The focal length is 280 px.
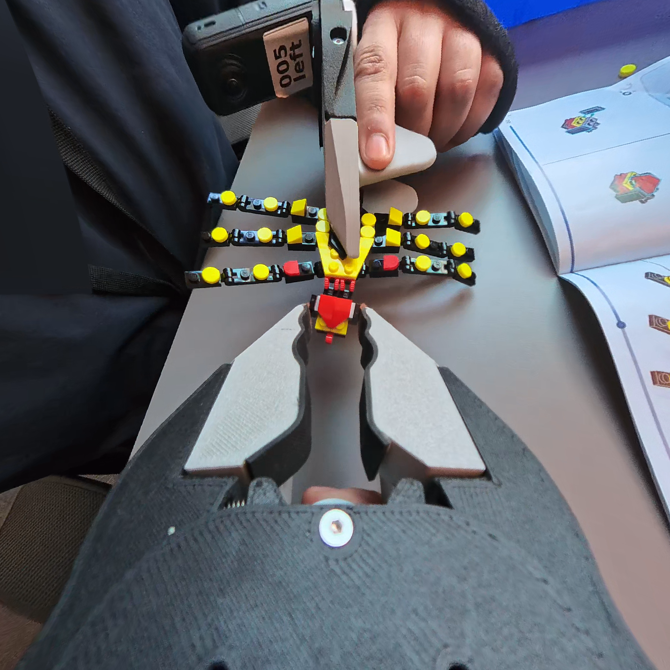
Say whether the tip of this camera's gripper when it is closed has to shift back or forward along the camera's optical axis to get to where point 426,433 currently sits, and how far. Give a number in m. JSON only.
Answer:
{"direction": "back", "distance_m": 0.081}

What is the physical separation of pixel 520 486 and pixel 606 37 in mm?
339

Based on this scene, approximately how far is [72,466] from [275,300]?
22.5cm

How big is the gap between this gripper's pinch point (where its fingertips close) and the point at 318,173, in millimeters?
168

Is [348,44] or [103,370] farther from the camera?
[103,370]

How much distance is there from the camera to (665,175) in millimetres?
142

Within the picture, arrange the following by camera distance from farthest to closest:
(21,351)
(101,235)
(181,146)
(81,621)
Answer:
1. (181,146)
2. (101,235)
3. (21,351)
4. (81,621)

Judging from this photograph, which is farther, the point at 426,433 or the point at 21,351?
the point at 21,351

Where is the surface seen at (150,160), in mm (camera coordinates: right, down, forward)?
(-153, -145, 234)

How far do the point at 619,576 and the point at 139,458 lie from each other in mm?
167

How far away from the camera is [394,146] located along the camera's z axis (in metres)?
0.138

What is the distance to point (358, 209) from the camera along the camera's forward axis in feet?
0.448

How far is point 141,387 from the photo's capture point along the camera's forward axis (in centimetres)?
24.3

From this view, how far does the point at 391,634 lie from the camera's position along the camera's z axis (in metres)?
0.039

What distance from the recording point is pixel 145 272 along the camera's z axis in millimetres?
240

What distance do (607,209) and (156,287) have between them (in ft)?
1.027

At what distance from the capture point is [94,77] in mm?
194

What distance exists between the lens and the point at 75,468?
0.269m

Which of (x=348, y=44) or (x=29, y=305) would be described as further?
(x=29, y=305)

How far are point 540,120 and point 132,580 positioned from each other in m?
0.286

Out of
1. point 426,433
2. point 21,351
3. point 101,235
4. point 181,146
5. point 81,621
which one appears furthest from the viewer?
point 181,146

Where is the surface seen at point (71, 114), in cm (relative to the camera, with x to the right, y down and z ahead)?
(-17.5, -14.7, 18.7)

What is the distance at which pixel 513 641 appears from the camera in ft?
0.126

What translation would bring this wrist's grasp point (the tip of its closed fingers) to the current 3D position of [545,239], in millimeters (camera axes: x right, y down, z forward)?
(121, -41, 8)

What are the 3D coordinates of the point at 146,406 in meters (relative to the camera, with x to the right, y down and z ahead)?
(-0.171, 0.065, 0.255)

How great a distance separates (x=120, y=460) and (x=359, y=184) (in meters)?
0.336

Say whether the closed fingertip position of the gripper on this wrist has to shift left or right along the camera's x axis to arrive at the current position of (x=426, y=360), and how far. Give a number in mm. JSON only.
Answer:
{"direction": "right", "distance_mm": 32}
